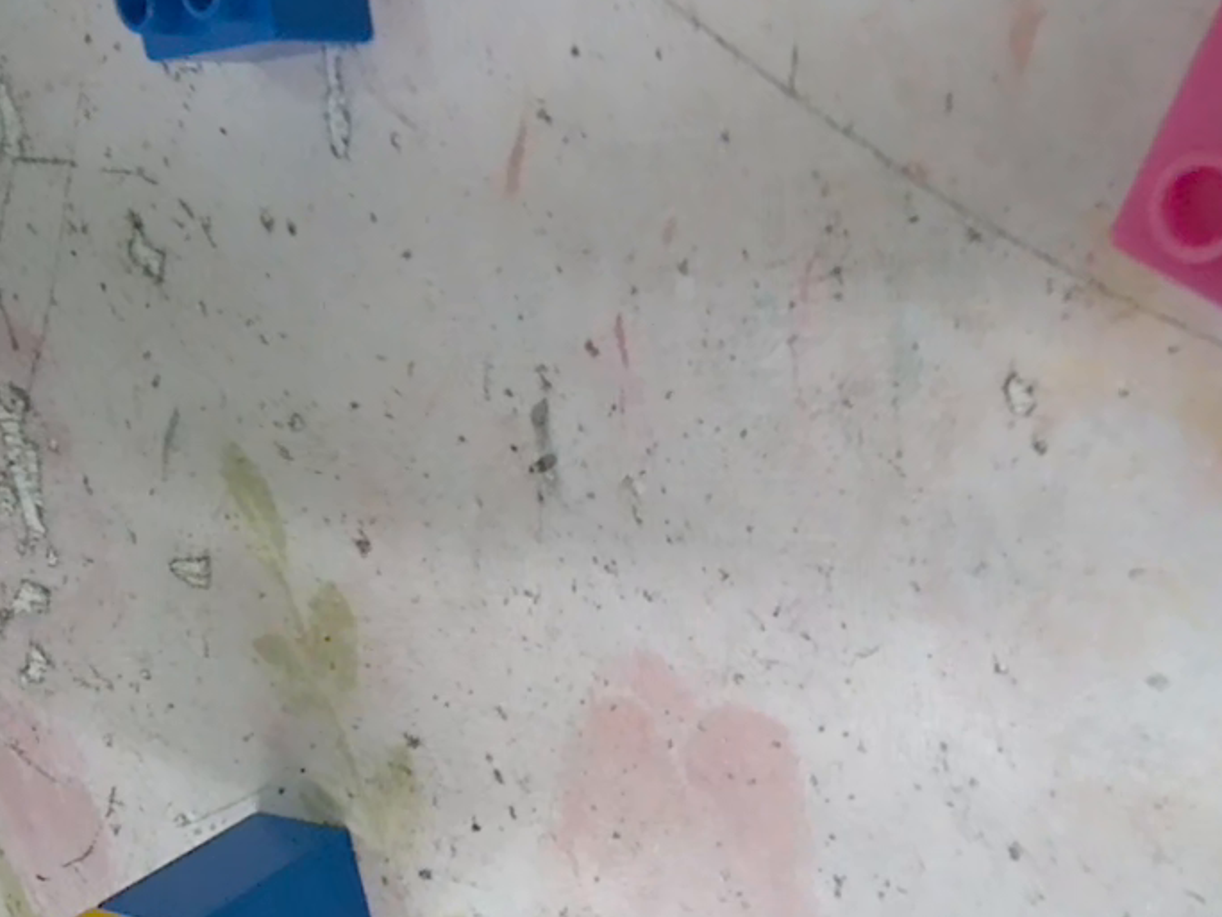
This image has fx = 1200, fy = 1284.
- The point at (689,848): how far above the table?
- 0mm
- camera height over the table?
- 146mm
